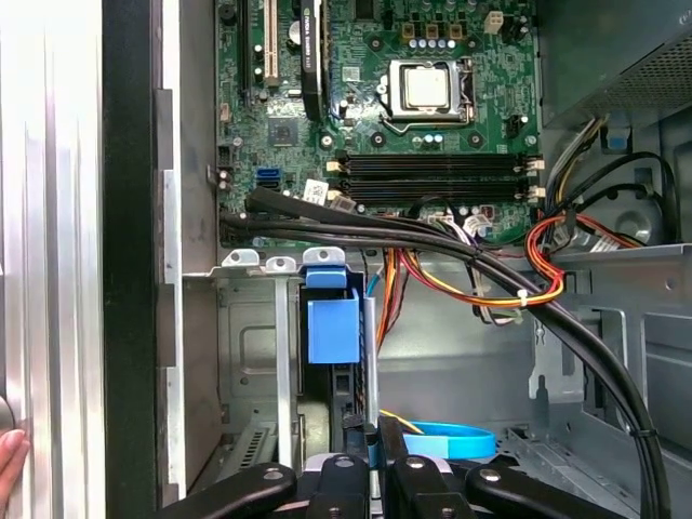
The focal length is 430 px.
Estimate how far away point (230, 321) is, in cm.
32.4
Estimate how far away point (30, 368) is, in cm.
32.2
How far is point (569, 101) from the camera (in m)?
0.30
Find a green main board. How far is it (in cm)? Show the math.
Pixel: (503, 67)
Endpoints: (218, 106), (536, 100)
Apparent size = sqrt((536 - 218)^2 + (106 - 100)^2) = 318 px
Physical size: about 24.5 cm
Depth = focal length * physical size / apparent size = 430 * 24.5 / 318 = 33.1 cm
